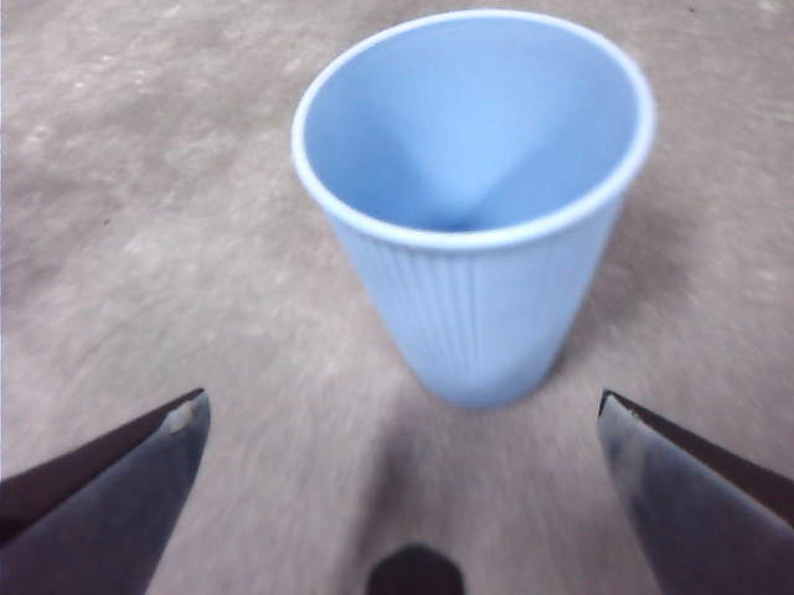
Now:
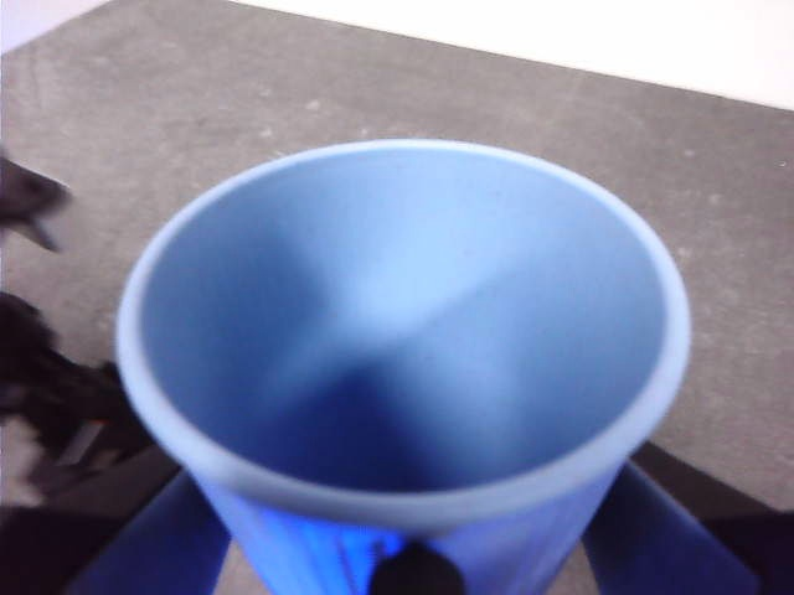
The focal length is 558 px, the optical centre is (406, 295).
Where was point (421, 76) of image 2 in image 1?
out of view
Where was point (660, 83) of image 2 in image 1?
out of view
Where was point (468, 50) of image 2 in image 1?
out of view
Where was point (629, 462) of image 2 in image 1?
on the gripper
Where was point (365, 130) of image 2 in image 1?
out of view
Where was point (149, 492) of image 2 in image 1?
on the gripper
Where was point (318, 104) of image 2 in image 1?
out of view
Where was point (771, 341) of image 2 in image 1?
out of view
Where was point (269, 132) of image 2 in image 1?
out of view
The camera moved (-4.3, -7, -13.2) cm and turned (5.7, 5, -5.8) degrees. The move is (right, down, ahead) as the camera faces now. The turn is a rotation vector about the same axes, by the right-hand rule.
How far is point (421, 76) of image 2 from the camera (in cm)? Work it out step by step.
Match in image 1: out of view, so can't triangulate
Estimated depth ≈ 66.9 cm
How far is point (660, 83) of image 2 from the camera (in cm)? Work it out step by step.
Match in image 1: out of view, so can't triangulate
Estimated depth ≈ 65.3 cm
